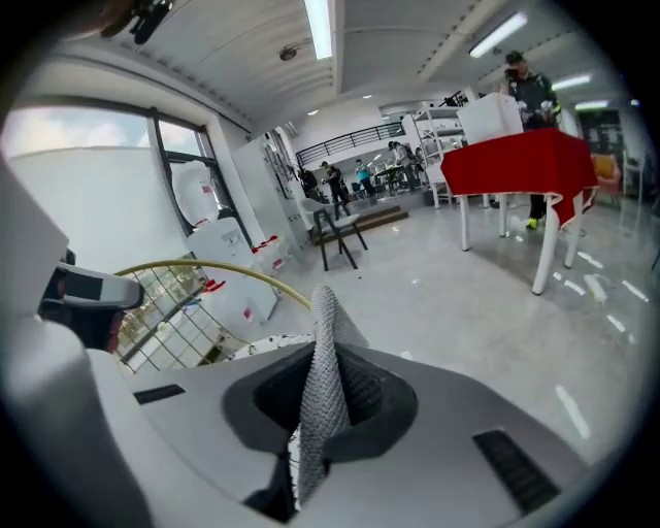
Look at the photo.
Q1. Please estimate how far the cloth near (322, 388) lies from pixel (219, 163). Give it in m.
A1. Approximately 2.736 metres.

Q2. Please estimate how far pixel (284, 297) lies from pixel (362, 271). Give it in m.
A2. Approximately 0.766 metres.

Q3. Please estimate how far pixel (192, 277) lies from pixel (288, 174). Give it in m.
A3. Approximately 2.328 metres.

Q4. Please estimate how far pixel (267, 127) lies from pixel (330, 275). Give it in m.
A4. Approximately 3.327 metres.

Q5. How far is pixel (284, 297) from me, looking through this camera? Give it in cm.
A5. Approximately 143.2 centimetres.

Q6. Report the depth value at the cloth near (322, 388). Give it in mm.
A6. Approximately 72 millimetres.

